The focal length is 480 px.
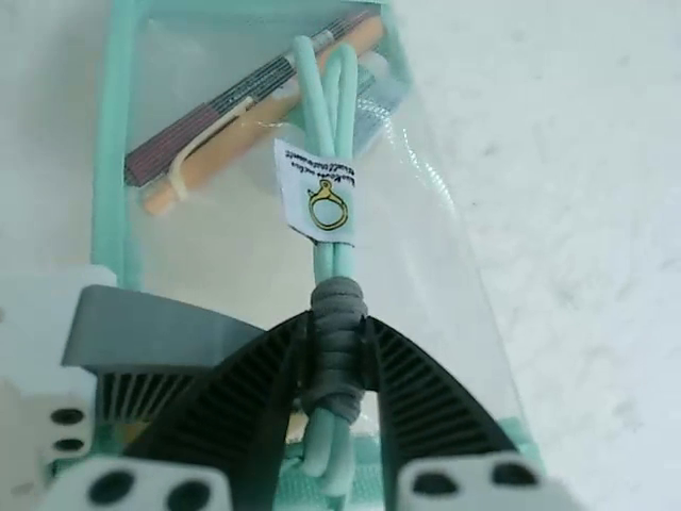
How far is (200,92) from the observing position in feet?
0.814

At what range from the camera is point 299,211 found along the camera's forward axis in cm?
15.3

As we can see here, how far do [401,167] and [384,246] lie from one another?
4.4cm

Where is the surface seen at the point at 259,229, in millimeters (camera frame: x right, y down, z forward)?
(-41, -11, 261)

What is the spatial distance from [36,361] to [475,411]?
0.090 metres

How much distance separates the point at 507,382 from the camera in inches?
11.45

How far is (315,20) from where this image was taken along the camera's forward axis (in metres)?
0.248

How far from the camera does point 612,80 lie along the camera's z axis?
0.267 metres

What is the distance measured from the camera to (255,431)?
90 millimetres

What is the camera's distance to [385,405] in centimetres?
9.8

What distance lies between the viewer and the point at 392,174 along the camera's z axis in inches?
10.34

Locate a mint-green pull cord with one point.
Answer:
(325,118)

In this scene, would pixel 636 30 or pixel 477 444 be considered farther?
pixel 636 30

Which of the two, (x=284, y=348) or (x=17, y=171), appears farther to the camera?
(x=17, y=171)

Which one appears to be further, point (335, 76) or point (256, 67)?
point (256, 67)

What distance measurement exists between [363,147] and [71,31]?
15.5cm

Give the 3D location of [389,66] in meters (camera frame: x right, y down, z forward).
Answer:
(0.029, -0.096, 0.253)

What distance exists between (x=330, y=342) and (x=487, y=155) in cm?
17.8
